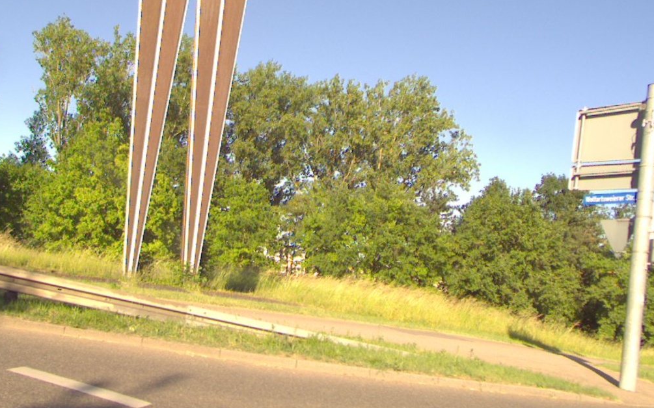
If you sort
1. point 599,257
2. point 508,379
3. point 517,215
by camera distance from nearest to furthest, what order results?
1. point 508,379
2. point 517,215
3. point 599,257

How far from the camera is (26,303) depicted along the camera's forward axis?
9.59m

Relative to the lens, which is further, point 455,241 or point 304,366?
point 455,241

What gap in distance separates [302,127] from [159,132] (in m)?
55.1

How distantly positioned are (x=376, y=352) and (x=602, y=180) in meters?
6.76

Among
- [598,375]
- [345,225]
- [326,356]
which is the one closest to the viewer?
[326,356]

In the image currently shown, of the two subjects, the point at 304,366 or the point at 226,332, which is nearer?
the point at 304,366

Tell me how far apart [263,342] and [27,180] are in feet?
185

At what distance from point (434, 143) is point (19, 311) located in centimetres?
7065

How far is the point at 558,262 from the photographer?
202ft

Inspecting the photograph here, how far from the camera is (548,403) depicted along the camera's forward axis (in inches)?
360

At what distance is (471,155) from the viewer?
83.0 m

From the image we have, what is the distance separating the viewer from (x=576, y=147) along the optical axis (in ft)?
47.1

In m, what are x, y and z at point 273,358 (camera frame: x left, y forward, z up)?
(0.70, 8.25, -1.95)

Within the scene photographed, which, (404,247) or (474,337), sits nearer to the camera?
(474,337)

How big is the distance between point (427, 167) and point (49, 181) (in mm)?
43889

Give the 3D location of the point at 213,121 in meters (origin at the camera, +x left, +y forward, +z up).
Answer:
(3.91, 21.89, 2.70)

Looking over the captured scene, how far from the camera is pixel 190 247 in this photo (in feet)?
68.9

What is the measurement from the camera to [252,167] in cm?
7746

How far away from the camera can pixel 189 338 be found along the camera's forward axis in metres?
8.53

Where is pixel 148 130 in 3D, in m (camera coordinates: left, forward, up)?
(6.02, 21.21, 2.39)

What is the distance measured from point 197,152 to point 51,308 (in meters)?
13.0

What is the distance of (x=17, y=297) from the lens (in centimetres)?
862
